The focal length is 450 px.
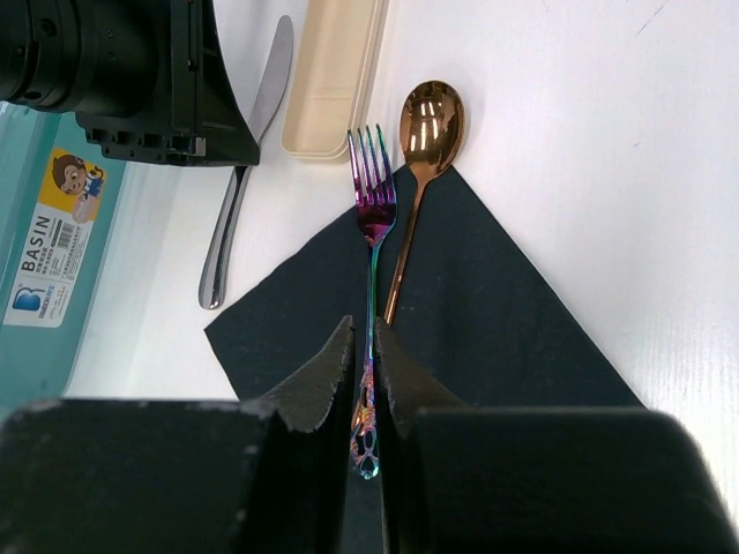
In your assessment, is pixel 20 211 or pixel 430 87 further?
pixel 20 211

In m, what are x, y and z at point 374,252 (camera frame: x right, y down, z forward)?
(0.002, -0.015, 0.273)

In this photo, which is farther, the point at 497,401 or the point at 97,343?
the point at 97,343

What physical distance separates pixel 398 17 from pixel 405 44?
0.072 ft

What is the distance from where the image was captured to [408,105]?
0.839ft

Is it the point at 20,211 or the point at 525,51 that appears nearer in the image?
the point at 525,51

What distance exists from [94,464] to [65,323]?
37.1 centimetres

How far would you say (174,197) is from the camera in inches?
13.61

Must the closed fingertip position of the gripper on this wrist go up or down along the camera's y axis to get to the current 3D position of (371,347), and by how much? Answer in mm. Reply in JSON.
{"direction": "down", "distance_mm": 24}

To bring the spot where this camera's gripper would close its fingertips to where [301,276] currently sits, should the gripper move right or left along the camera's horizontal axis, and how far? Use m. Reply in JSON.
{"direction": "left", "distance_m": 0.042}

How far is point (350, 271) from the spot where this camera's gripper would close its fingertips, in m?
0.13

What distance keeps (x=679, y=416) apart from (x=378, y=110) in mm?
237

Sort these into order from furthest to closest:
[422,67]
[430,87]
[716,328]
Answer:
[422,67] > [430,87] > [716,328]

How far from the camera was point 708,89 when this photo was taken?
0.23 metres

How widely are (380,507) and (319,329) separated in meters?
0.11

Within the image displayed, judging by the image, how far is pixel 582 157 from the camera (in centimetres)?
24.3

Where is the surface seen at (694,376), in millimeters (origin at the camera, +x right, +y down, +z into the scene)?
(151, 47, 209)

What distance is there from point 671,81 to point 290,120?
22.5 centimetres

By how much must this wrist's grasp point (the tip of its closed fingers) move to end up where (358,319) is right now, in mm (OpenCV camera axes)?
(-5, 8, 124)

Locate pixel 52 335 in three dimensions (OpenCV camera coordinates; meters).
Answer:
(-0.234, 0.043, 0.328)

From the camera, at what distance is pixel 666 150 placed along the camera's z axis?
22.8cm

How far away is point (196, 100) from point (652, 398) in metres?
0.27

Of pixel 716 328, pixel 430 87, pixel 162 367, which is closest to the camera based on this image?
pixel 716 328

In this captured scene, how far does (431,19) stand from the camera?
28.9 centimetres

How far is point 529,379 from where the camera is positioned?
23.4 centimetres

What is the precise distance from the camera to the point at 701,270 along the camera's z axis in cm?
21.5

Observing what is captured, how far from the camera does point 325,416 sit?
7.3cm
